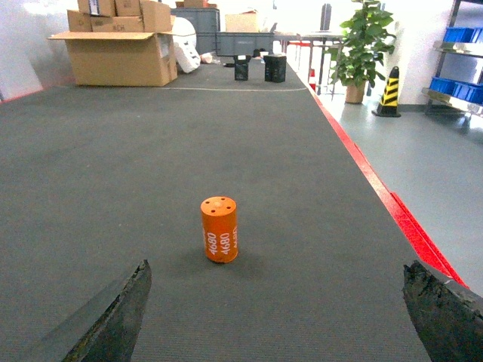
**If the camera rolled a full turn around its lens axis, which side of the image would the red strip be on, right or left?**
right

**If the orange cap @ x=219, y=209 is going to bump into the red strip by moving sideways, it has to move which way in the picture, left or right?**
right

